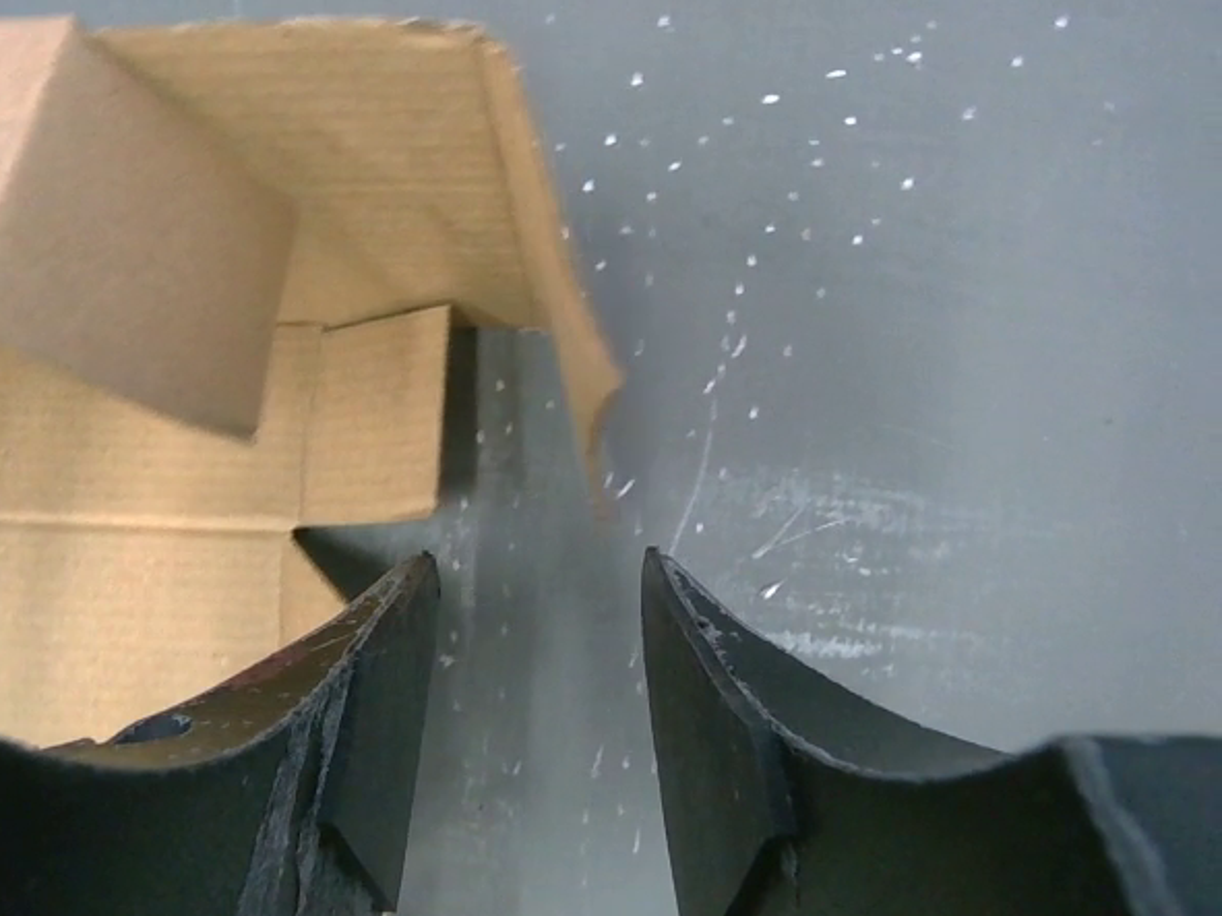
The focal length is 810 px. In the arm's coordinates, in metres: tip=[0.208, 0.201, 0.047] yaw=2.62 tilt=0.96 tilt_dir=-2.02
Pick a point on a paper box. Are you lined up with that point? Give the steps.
Paper box: at (195, 238)
Going straight down, the gripper lands at: (559, 562)
Gap right in the picture ≈ -0.045 m
Gap up in the picture ≈ 0.049 m
Picture right, in the arm's axes = (cos(yaw), sin(yaw)) = (cos(2.62), sin(2.62)) = (-0.867, 0.498)
Picture up, in the arm's axes = (-sin(yaw), cos(yaw)) = (-0.498, -0.867)
Move = gap right × picture right + gap up × picture up = -0.045 × (-0.867, 0.498) + 0.049 × (-0.498, -0.867) = (0.015, -0.065) m
New position = tip + move = (0.208, 0.201) + (0.015, -0.065) = (0.223, 0.136) m
Length of the move = √(0.015² + (-0.065)²) = 0.067 m
Lined up (within 0.02 m)? 0.067 ≥ 0.02, so no
